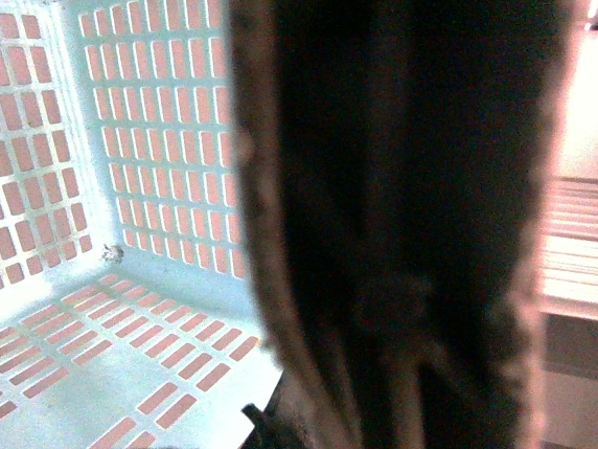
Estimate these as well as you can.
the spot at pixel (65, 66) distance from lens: 28 centimetres
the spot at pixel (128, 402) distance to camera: 22 centimetres
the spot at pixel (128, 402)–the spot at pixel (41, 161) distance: 17 centimetres
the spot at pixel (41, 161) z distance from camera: 28 centimetres
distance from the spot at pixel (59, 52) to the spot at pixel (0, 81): 4 centimetres
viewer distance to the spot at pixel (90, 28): 27 centimetres
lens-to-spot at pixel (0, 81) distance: 25 centimetres
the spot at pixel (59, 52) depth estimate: 28 centimetres
